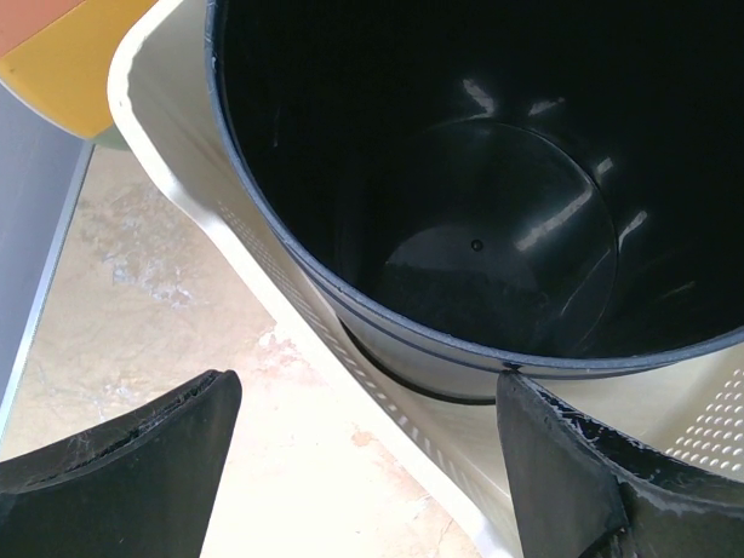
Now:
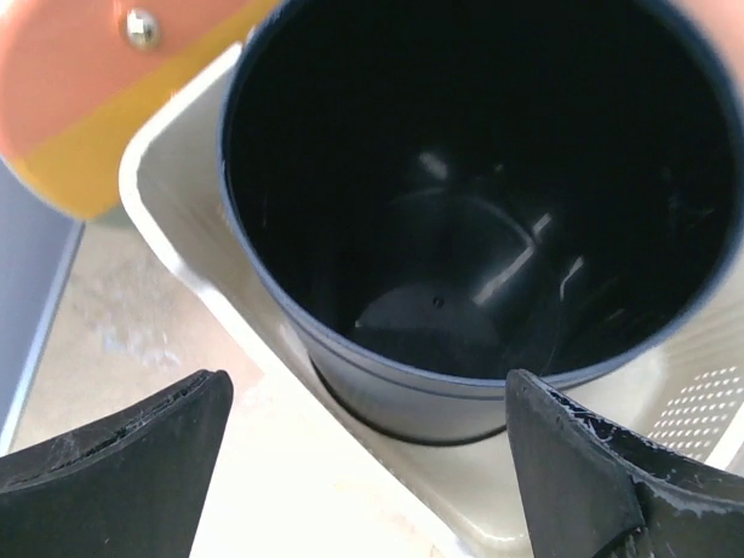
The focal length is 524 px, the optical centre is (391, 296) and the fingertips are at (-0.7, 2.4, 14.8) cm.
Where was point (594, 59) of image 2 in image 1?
out of view
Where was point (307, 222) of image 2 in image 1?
[330, 147]
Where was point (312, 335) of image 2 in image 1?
[326, 289]
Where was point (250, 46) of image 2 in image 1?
out of view
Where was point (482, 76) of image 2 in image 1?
out of view
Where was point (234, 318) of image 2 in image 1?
[243, 258]
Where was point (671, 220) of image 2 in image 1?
out of view
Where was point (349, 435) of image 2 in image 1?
[367, 395]
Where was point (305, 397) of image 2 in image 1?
[321, 349]
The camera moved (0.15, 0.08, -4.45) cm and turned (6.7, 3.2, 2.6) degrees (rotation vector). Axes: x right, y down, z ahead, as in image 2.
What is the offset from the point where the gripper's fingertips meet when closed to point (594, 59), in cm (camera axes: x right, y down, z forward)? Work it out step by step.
In image 1: out of view, so can't triangulate
Estimated depth ≈ 28.1 cm
Right of the camera = (x - centre x) · depth / focal length = (594 - 391) · 28.1 / 524 = 10.9 cm
Down from the camera = (y - centre y) · depth / focal length = (59 - 296) · 28.1 / 524 = -12.7 cm
Offset = (right, down, depth) - fingertips = (10.9, -12.7, 28.1) - (-0.7, 2.4, 14.8) = (11.6, -15.1, 13.3) cm
Is that point where the fingertips would close? no
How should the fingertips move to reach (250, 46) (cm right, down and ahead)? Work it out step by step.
In image 1: out of view, so can't triangulate
Estimated depth ≈ 22.7 cm
Right of the camera = (x - centre x) · depth / focal length = (250 - 391) · 22.7 / 524 = -6.1 cm
Down from the camera = (y - centre y) · depth / focal length = (46 - 296) · 22.7 / 524 = -10.8 cm
Offset = (right, down, depth) - fingertips = (-6.1, -10.8, 22.7) - (-0.7, 2.4, 14.8) = (-5.4, -13.2, 7.9) cm
Is that point where the fingertips would close? no
